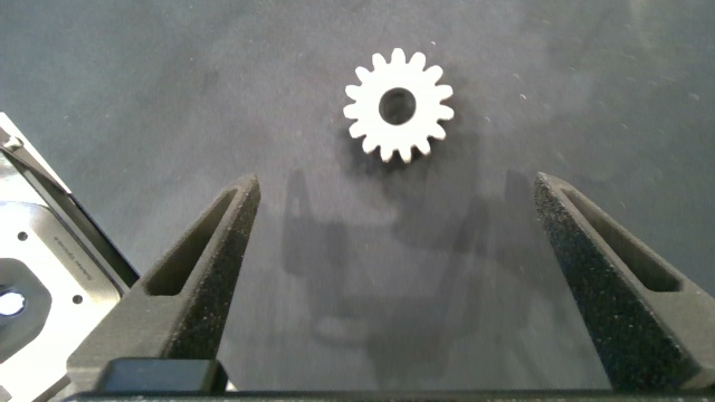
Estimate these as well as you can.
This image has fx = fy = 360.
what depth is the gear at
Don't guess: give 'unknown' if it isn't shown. about 14.7 cm
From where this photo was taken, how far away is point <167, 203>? about 19.1 cm
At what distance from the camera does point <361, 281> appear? about 18.0 cm
